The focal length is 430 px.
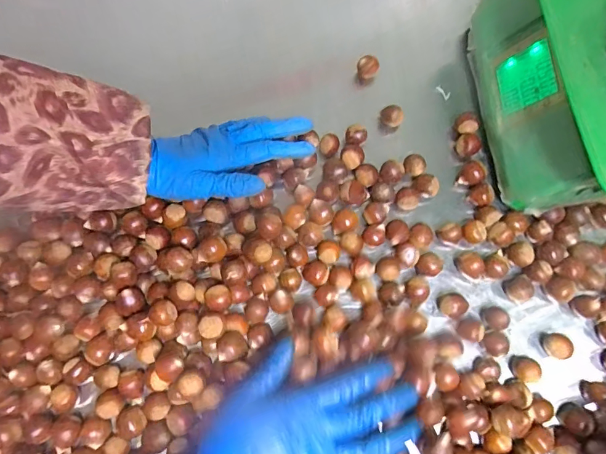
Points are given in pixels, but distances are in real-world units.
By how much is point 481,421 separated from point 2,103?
1.372 ft

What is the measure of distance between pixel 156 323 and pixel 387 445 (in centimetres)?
19.8

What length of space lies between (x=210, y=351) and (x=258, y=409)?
7.4 centimetres

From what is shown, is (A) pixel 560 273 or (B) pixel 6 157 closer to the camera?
(B) pixel 6 157

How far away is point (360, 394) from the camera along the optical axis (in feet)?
1.040

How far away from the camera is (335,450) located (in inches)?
11.83

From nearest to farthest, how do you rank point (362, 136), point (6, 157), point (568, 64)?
point (6, 157)
point (568, 64)
point (362, 136)

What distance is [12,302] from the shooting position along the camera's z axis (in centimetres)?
36.1

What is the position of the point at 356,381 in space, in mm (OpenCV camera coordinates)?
(40, 116, 321)

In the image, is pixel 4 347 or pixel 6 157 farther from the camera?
pixel 4 347

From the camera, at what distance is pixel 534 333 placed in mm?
386

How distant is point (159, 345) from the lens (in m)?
0.360

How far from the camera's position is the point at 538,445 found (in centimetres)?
34.7

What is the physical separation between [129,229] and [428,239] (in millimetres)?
272

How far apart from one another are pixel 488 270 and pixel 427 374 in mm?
111

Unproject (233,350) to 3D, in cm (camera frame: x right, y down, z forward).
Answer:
(-5.6, 9.9, 34.4)

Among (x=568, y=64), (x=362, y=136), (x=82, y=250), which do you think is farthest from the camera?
(x=362, y=136)

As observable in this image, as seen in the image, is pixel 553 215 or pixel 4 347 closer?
pixel 4 347

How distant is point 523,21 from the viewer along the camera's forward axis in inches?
15.61

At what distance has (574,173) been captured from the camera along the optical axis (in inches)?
13.42

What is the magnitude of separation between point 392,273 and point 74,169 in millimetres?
269

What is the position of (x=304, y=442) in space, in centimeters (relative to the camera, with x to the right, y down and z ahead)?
(0.1, 14.8, 29.6)

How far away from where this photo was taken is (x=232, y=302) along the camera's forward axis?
0.366 metres
